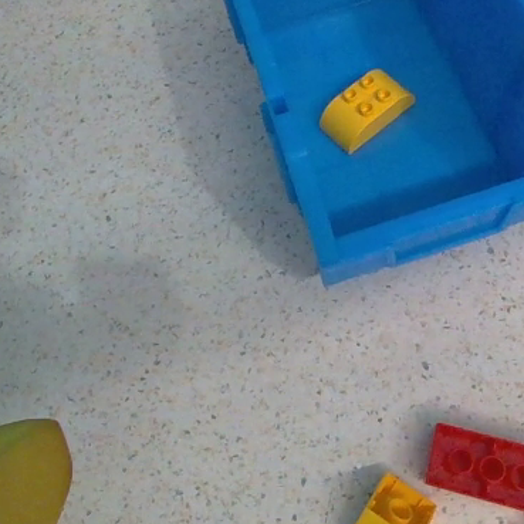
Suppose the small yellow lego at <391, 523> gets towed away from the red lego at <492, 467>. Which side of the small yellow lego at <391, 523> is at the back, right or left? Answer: right
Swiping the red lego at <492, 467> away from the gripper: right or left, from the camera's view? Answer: right
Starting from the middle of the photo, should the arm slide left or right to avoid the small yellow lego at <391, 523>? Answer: left
